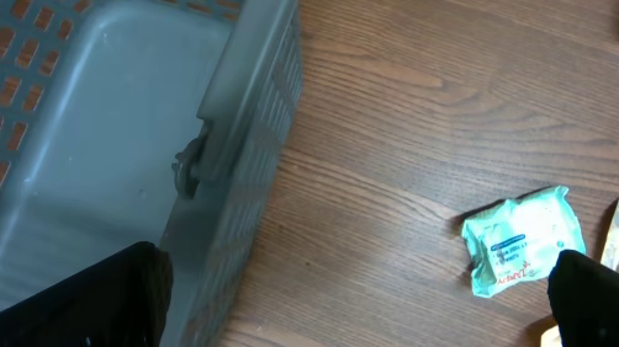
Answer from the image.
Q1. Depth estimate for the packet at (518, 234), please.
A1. 0.366 metres.

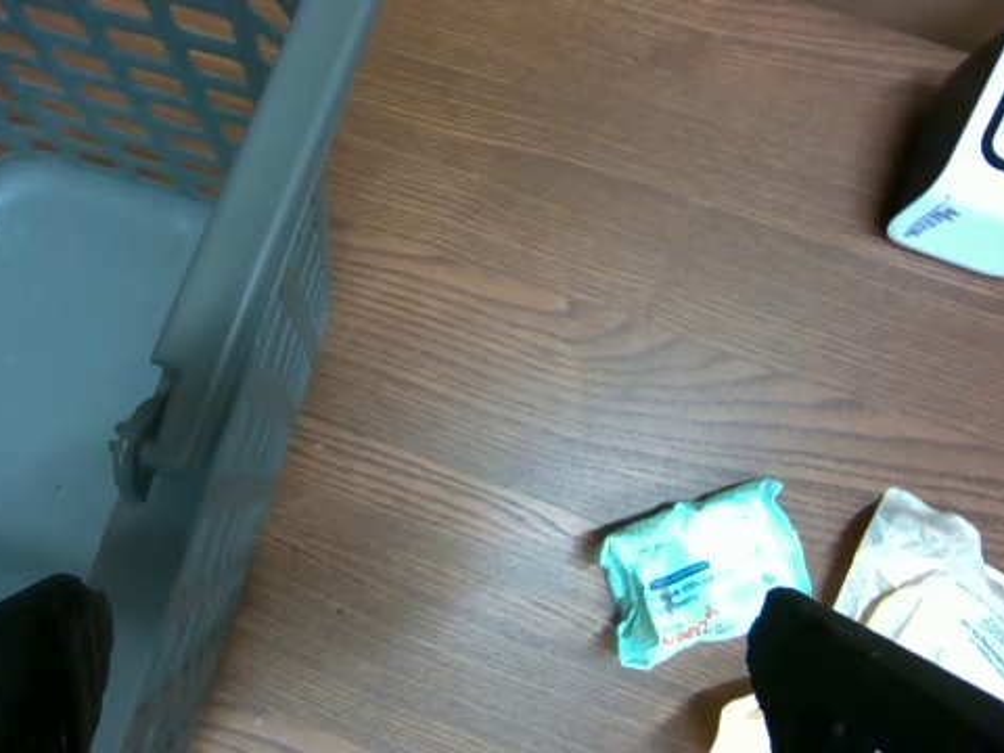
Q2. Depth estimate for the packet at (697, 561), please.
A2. 0.366 metres.

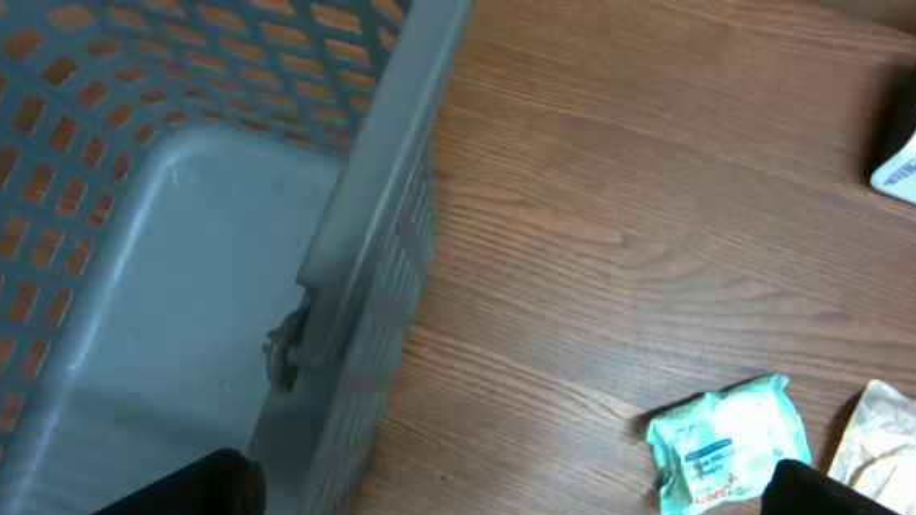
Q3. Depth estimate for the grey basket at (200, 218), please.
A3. 0.396 metres.

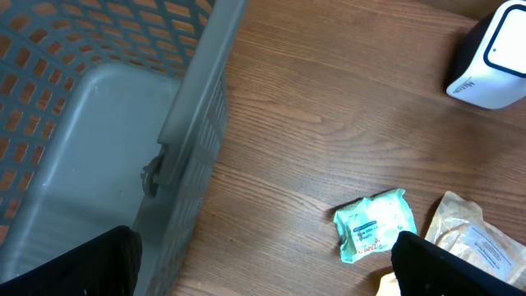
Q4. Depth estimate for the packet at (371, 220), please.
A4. 0.366 metres.

